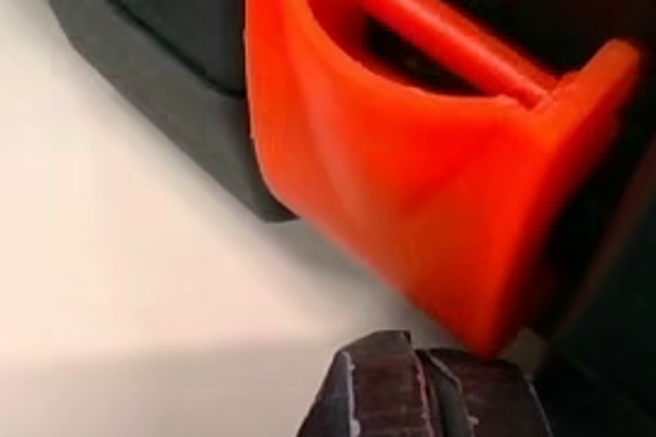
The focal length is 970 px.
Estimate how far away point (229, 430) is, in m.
0.10
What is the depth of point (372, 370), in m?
0.09
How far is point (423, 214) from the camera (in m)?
0.07
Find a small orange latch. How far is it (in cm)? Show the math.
Pixel: (440, 188)
Opposite edges: (248, 1), (562, 204)
Size in pixels = √((562 - 248)² + (204 - 1)²) = 374 px
True size ≈ 2.9 cm
Distance from the camera = focal length · true size / size in pixels = 970 · 2.9 / 374 = 7.5 cm
